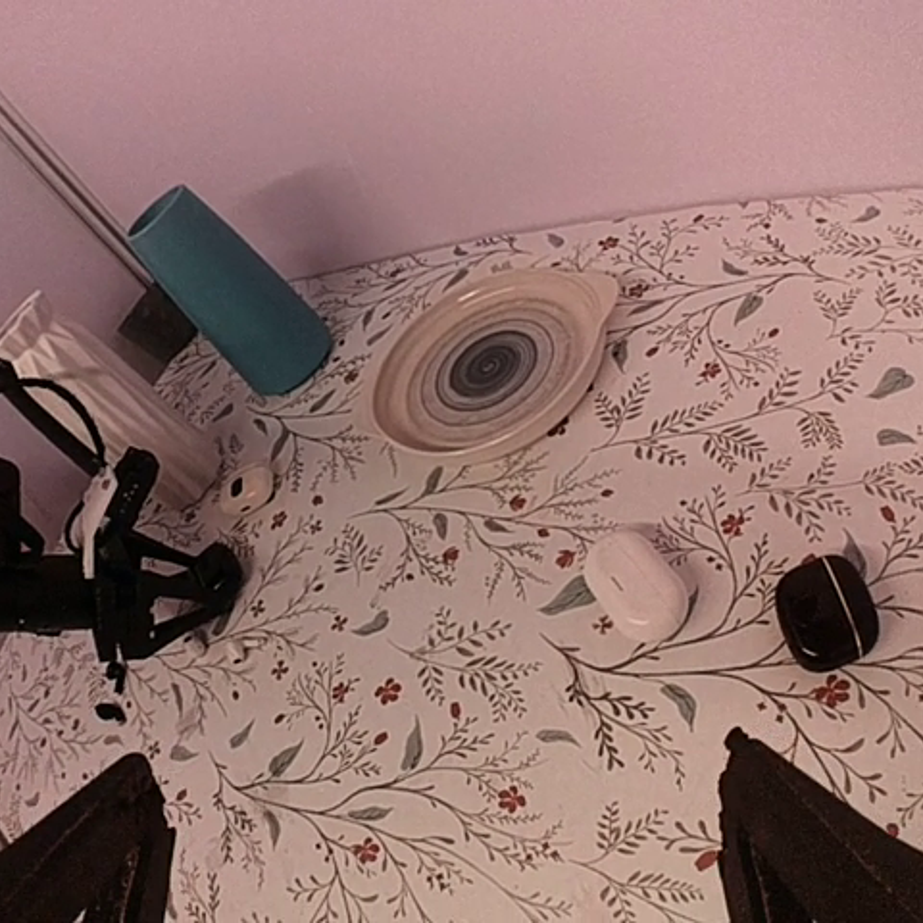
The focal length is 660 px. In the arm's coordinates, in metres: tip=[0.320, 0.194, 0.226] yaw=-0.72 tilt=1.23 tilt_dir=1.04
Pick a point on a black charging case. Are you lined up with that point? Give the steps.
Black charging case: pixel (825, 606)
Where the gripper would land, going straight down: (681, 870)
Offset right in the picture ~ 0.091 m
Offset up in the picture ~ 0.095 m
Picture right, in the arm's axes = (cos(yaw), sin(yaw)) = (cos(-0.72), sin(-0.72)) = (0.752, -0.659)
Picture up, in the arm's axes = (-sin(yaw), cos(yaw)) = (0.659, 0.752)
Move = offset right * picture right + offset up * picture up = 0.091 * (0.752, -0.659) + 0.095 * (0.659, 0.752) = (0.131, 0.011) m
Target = tip + move = (0.320, 0.194) + (0.131, 0.011) = (0.451, 0.205) m
Length of the move = sqrt(0.131**2 + 0.011**2) = 0.131 m
Lined up (within 0.02 m)? 0.131 >= 0.02, so no
